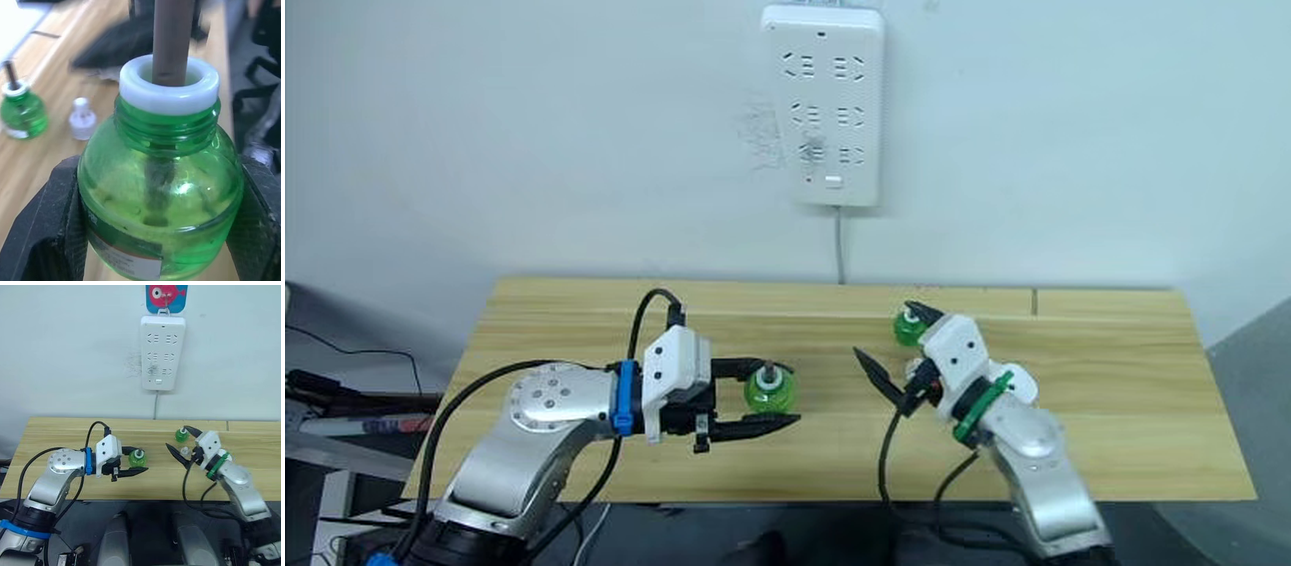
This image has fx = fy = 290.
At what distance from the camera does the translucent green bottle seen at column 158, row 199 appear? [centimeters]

about 6.3 cm

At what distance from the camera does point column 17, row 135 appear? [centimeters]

about 27.6 cm

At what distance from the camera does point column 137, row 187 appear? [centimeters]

about 6.4 cm

